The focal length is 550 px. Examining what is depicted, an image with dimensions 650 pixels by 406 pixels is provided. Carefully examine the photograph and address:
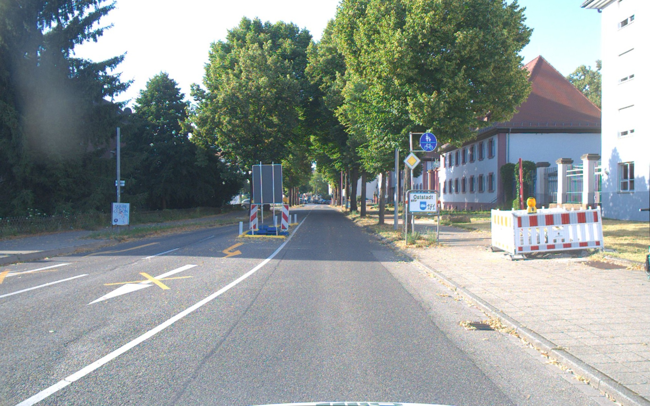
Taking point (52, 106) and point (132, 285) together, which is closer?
point (132, 285)

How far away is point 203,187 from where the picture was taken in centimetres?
5137

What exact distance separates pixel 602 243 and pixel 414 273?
649cm

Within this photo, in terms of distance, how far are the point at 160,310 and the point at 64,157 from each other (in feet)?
74.9

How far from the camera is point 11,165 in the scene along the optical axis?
2685 cm

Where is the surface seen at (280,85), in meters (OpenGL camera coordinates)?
(-3.86, 8.48, -42.50)

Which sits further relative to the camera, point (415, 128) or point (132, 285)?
point (415, 128)

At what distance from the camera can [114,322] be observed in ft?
22.2

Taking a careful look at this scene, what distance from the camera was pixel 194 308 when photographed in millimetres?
7758

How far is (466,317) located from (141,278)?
614cm

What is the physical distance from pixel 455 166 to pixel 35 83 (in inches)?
1815

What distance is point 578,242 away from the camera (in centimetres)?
1337

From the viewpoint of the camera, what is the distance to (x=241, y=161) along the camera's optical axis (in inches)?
1583

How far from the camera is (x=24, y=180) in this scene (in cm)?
2707

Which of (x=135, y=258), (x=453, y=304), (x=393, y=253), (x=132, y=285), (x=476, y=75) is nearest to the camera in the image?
(x=453, y=304)

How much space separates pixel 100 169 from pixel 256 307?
25247 mm

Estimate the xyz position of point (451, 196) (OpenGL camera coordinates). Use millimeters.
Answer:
(14436, 400, -65003)

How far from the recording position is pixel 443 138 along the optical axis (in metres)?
20.6

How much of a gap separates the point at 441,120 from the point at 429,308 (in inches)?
437

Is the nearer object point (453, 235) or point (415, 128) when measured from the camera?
point (415, 128)

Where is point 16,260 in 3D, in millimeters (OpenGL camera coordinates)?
(-7613, -1416, -13277)

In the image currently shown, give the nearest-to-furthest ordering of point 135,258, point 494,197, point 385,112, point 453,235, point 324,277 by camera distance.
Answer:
point 324,277 < point 135,258 < point 385,112 < point 453,235 < point 494,197

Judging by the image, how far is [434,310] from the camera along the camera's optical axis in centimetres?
802
